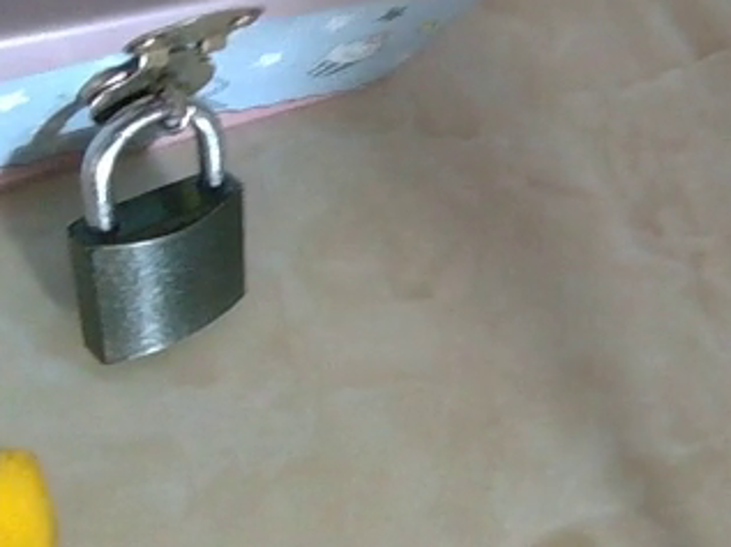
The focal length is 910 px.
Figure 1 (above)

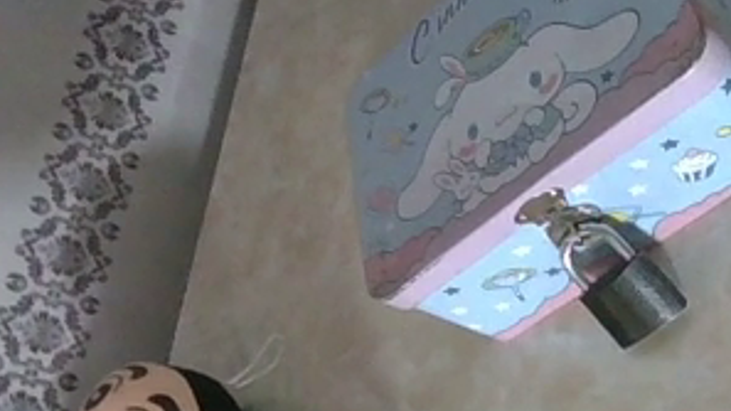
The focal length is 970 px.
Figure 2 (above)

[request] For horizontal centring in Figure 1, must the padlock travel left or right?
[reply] Right
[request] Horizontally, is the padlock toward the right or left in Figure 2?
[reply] Right
